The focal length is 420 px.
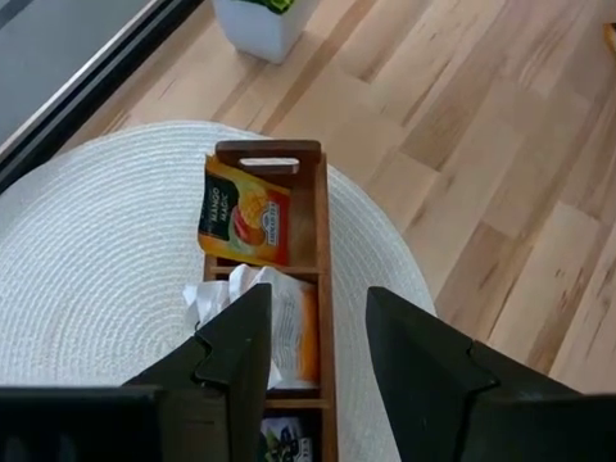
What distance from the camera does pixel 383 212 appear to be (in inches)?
13.18

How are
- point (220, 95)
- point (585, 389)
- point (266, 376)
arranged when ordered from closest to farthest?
point (266, 376)
point (585, 389)
point (220, 95)

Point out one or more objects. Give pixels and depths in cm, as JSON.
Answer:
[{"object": "brown wooden box", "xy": [317, 244], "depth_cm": 27.2}]

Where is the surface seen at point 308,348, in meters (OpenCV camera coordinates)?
(0.000, 0.070, 0.249)

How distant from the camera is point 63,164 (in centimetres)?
33.8

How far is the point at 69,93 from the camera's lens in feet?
1.162

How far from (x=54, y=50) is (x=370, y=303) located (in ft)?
6.818

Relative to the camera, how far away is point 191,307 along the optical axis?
0.235 meters

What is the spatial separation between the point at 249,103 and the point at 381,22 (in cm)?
16.0

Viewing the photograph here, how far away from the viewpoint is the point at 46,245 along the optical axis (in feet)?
1.032

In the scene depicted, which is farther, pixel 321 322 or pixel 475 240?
pixel 475 240

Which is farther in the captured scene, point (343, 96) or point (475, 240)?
point (343, 96)

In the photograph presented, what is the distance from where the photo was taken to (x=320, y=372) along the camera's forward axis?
0.805 feet

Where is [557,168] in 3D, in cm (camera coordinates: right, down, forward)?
(20.8, -5.2, 35.4)

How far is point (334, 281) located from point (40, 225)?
23.7 cm

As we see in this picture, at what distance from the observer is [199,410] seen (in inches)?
1.76

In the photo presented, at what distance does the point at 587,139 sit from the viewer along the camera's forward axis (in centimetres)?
36.6

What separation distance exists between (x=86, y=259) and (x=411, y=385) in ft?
0.989
